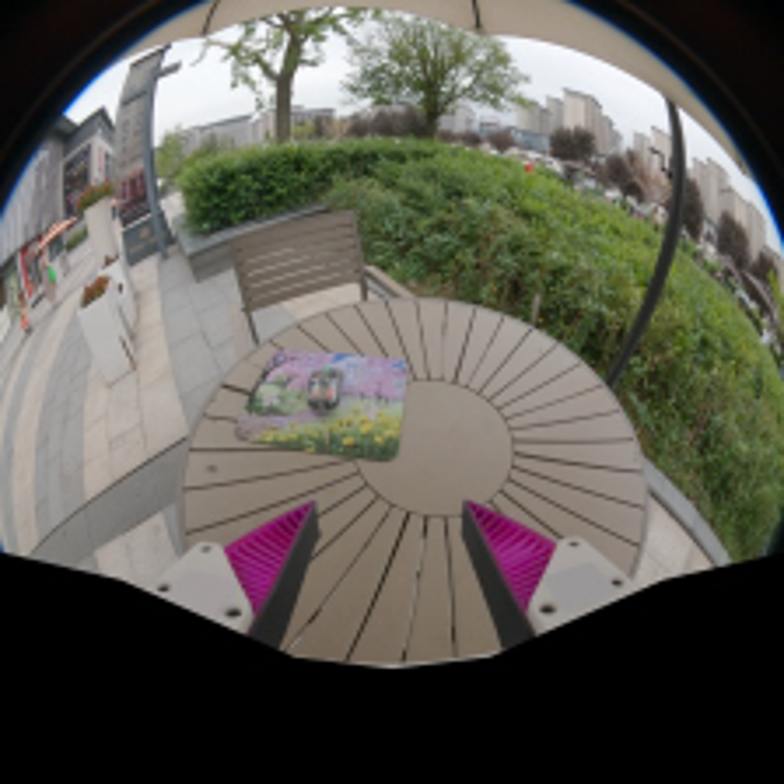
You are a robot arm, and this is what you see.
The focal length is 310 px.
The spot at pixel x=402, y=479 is 0.0 cm above the table.
